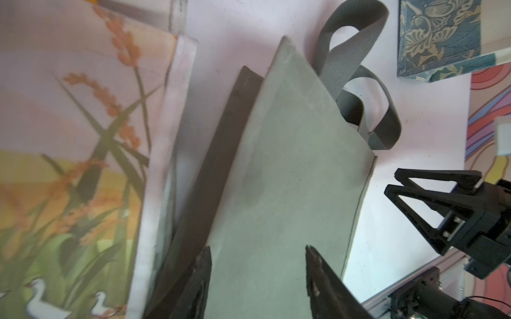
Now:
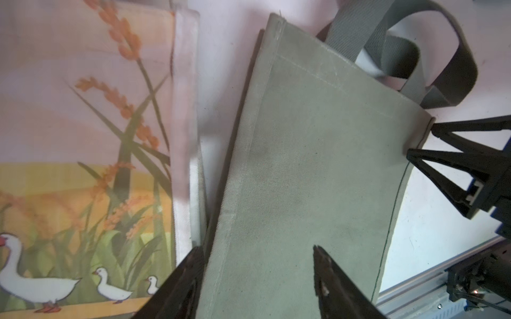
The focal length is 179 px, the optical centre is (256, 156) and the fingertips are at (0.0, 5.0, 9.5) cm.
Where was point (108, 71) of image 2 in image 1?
[102, 71]
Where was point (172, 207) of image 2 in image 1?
[141, 211]
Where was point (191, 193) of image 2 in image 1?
[163, 199]
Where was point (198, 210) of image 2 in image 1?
[165, 221]
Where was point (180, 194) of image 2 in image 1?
[153, 198]
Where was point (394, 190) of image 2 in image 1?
[351, 218]
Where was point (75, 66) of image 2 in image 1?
[68, 61]
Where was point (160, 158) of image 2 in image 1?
[138, 158]
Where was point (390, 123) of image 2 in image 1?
[351, 158]
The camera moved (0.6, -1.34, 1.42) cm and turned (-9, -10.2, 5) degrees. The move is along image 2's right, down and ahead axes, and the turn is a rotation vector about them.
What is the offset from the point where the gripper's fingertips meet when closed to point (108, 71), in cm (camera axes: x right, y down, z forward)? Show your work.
Match in image 1: (102, 71)
Lens distortion: small
Corrected for the turn = (102, 71) rotated by (9, 10.2, -5) degrees = (134, 60)
Shift in x = 134 - 108 = 26 px
Pixels from centre = 134 - 256 = -122 px
Depth = (focal length · move right - pixels from centre · move ahead) / shift = (179 · 0.6 - (-122) · 1.42) / 26 = (107.4 - (-173.24)) / 26 = 280.64 / 26 = 10.8 cm
Right of the camera ≈ -8.9 cm
Down from the camera ≈ -4.8 cm
From the fingertips = (right, down, depth) - fingertips = (-8.9, -4.8, 10.8) - (0.0, 5.0, 9.5) = (-8.9, -9.8, 1.3) cm
Between the fingers? no
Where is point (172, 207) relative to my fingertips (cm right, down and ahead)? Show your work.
Match in image 1: (141, 211)
Lens distortion: small
Corrected for the turn = (141, 211) rotated by (9, 10.2, -5) degrees = (188, 185)
Shift in y = 185 - 207 = -22 px
Pixels from centre = 185 - 156 = 29 px
Depth = (focal length · move down - pixels from centre · move ahead) / shift = (179 · (-1.34) - 29 · 1.42) / (-22) = (-239.86 - 41.18) / (-22) = -281.04 / (-22) = 12.8 cm
Right of the camera ≈ -6.0 cm
Down from the camera ≈ 3.4 cm
From the fingertips = (right, down, depth) - fingertips = (-6.0, 3.4, 12.8) - (0.0, 5.0, 9.5) = (-6.0, -1.6, 3.3) cm
Between the fingers? no
